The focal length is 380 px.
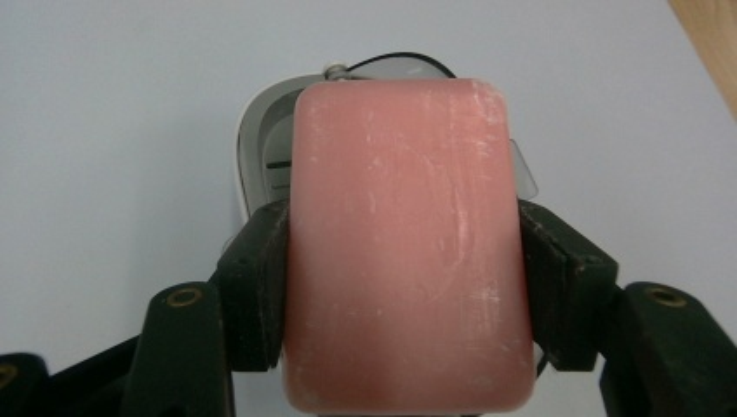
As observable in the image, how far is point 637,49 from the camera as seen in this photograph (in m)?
0.227

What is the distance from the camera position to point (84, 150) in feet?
0.573

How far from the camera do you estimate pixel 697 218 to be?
0.189 m

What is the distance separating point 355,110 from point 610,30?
0.747 feet

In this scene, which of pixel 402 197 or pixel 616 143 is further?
pixel 616 143

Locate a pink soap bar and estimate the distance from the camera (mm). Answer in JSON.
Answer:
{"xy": [409, 244], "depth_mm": 80}

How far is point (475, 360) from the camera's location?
0.076 m

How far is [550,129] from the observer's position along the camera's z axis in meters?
0.202

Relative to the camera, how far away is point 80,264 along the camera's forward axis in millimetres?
157

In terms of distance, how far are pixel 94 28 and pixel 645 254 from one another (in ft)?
0.995

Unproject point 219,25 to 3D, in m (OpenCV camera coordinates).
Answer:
(-0.082, -0.102, 0.209)

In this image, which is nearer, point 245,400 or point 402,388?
point 402,388

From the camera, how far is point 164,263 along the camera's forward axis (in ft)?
0.524

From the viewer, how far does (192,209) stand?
0.554 feet

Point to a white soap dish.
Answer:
(263,157)

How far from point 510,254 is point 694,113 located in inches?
8.37

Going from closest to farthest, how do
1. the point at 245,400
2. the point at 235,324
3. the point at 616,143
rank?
the point at 235,324 → the point at 245,400 → the point at 616,143

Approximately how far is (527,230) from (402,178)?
0.030 meters

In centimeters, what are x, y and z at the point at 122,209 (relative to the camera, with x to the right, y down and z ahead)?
(-10.9, 0.1, 16.6)
